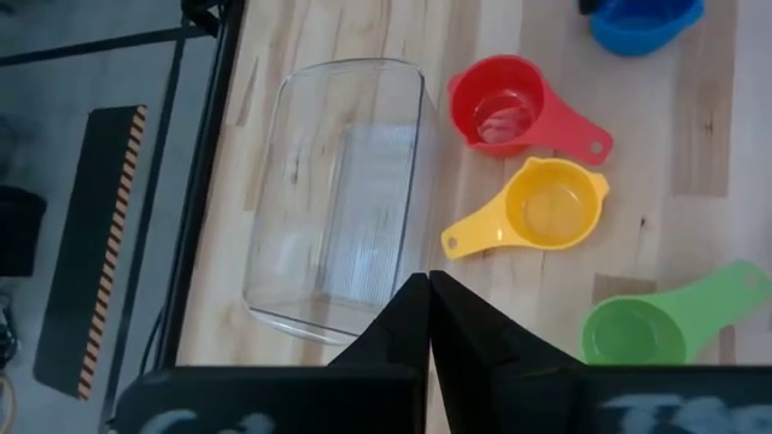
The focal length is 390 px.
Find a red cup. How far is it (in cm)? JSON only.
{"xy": [510, 115], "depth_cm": 38.8}
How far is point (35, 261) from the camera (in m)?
2.239
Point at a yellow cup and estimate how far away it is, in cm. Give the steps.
Position in the image: (539, 215)
Opposite edges: (521, 168), (528, 246)
Span in the image = √((528 − 521)² + (246 − 168)²) = 78 px
Actual span ≈ 6.7 cm
Depth = focal length × actual span ÷ span in the image = 390 × 6.7 ÷ 78 = 33.5 cm
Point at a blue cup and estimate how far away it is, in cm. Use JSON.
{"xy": [633, 24], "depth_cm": 34.8}
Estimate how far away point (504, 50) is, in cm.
40.5
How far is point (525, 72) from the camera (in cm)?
34.8
